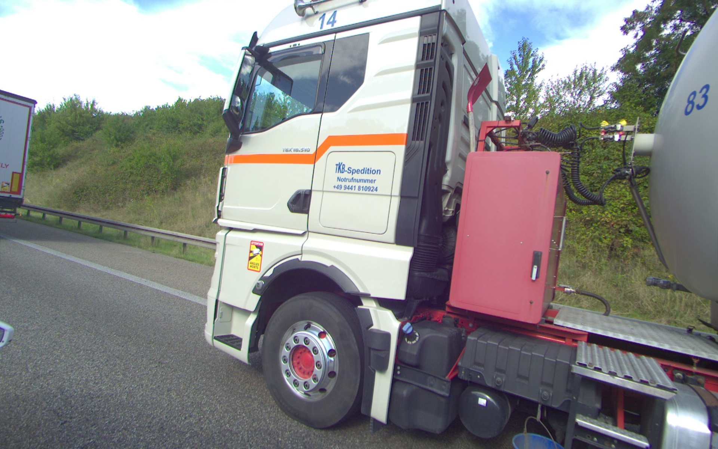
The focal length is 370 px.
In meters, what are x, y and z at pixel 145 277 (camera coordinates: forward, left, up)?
(7.91, 4.61, -0.88)

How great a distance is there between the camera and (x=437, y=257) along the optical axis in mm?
2578

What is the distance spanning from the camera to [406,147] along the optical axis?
254 cm

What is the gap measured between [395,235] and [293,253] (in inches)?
35.2

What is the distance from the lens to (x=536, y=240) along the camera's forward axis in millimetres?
2358

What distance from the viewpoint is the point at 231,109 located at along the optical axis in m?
3.04

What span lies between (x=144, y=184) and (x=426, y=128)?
26.7 metres

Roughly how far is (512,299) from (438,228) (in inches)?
26.0

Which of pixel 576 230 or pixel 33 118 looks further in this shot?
pixel 33 118

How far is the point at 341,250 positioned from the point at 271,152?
111cm

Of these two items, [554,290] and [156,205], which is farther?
[156,205]

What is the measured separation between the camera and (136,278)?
776 centimetres

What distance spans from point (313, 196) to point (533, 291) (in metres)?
1.70

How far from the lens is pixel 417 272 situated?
2.41m

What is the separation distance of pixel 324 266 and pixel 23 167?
12.4 metres

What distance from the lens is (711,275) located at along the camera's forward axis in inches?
90.3

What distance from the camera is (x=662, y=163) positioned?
2.76 m

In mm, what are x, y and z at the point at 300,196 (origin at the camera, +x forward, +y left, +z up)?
(2996, 486, 297)

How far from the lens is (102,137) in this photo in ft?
144

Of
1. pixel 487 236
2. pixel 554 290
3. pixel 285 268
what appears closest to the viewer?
pixel 554 290

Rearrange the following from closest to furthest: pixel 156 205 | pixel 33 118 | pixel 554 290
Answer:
1. pixel 554 290
2. pixel 33 118
3. pixel 156 205

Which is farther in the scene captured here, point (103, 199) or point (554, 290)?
point (103, 199)

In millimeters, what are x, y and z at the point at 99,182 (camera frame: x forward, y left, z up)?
(25955, 18396, 3539)
